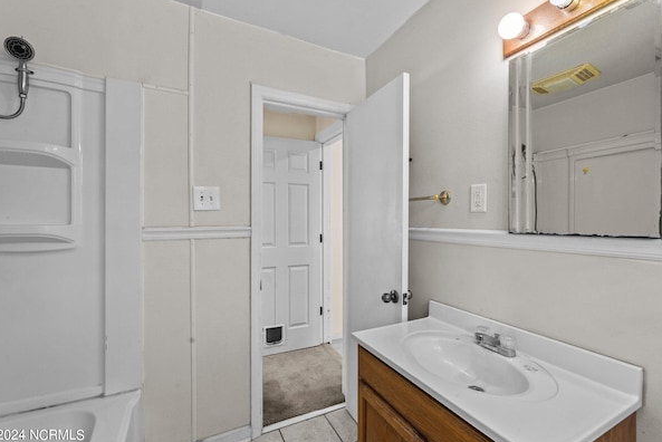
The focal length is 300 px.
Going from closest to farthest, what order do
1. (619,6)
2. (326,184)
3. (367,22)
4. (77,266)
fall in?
1. (619,6)
2. (77,266)
3. (367,22)
4. (326,184)

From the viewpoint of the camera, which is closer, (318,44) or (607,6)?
(607,6)

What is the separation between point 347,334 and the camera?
2024 mm

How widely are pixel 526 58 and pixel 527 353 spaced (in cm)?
108

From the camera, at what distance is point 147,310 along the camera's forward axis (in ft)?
4.96

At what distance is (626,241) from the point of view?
82 cm

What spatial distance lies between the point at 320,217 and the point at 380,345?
6.08 ft

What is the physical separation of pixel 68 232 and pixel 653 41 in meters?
2.18

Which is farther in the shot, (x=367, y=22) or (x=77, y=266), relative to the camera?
(x=367, y=22)

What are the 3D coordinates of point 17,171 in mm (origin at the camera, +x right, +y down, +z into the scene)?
(-1328, -212, 1315)

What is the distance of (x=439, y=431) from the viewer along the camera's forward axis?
0.83m

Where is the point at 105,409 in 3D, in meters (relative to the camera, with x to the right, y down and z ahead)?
(-0.99, 0.83, 1.36)

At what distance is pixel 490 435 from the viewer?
2.23ft

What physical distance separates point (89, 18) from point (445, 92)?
169 centimetres

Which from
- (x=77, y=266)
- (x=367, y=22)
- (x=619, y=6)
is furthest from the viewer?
(x=367, y=22)

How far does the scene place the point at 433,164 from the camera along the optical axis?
4.92 ft

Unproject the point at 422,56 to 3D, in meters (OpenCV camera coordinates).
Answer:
(0.49, -0.88, 1.56)

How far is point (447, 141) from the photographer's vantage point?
1.42 metres

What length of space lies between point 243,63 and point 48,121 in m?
0.94

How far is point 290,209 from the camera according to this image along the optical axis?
9.08 feet

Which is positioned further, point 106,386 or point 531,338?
point 106,386

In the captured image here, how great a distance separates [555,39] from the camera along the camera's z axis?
0.99 meters

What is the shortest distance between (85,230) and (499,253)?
1.82m
